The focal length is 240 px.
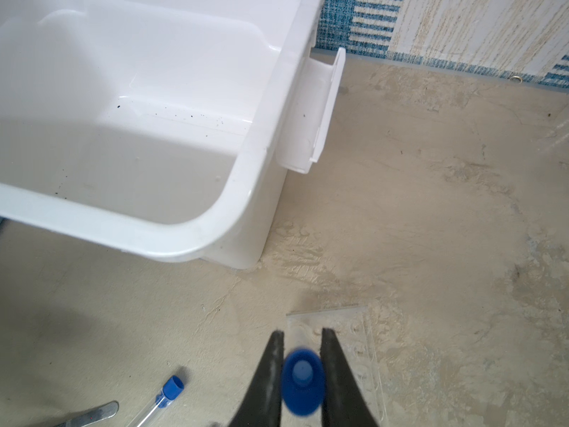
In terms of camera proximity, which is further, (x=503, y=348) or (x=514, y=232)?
(x=514, y=232)

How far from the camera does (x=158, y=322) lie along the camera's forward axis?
0.257 meters

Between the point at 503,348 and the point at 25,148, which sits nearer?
the point at 503,348

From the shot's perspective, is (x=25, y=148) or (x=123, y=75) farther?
(x=123, y=75)

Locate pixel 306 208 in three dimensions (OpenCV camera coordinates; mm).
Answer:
(28, -6, 292)

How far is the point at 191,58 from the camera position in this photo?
11.09 inches

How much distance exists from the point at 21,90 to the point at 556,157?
647mm

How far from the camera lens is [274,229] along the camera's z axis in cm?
28.5

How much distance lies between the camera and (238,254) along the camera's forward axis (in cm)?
19.4

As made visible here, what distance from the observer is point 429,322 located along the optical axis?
0.236m

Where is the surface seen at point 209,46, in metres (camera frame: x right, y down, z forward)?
(-0.079, -0.168, 0.262)

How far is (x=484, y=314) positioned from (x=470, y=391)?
71 mm

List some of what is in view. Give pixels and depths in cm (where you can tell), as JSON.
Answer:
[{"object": "large white plastic bin", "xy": [171, 237], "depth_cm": 10.1}, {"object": "clear plastic rack", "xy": [358, 333]}, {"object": "blue-capped clear test tube", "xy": [303, 383]}]

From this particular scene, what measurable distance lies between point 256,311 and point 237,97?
0.794 feet

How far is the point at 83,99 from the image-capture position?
33.0 centimetres

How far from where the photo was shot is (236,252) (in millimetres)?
184

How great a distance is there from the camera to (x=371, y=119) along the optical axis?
33.7 cm

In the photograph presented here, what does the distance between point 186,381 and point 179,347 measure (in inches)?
1.14
